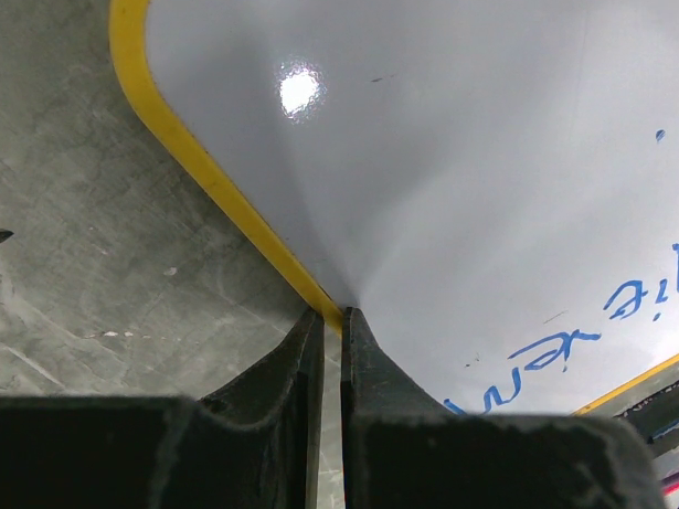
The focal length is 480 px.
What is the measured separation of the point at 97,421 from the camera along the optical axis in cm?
3.4

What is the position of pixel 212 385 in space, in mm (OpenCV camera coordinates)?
(-42, 44, 159)

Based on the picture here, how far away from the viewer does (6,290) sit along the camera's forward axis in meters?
0.115

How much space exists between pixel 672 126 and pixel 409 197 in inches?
3.41

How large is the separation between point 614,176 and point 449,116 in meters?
0.067

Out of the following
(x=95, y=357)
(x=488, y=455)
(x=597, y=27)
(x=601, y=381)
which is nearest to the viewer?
(x=488, y=455)

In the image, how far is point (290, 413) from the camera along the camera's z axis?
0.070m

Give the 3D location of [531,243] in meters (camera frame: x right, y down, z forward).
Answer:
(0.063, -0.004, 0.155)

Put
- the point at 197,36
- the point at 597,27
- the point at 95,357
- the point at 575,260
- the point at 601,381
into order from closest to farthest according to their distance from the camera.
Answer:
1. the point at 197,36
2. the point at 597,27
3. the point at 95,357
4. the point at 575,260
5. the point at 601,381

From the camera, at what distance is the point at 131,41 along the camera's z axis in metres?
0.088

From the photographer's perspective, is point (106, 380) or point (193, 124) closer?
point (193, 124)

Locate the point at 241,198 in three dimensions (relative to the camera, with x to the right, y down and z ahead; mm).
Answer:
(-23, -13, 113)

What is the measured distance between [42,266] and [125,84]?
0.050 metres

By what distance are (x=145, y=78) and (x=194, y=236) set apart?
1.61 inches

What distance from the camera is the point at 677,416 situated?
0.324m

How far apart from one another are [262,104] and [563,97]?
0.257 ft

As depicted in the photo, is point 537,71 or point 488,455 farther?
point 537,71

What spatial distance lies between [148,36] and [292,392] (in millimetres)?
69

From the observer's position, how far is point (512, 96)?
0.118m

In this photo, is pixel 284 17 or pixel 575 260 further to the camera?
pixel 575 260

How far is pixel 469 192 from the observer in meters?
0.133

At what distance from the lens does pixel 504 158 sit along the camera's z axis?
0.129 m

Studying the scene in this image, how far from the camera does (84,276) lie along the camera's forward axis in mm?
118
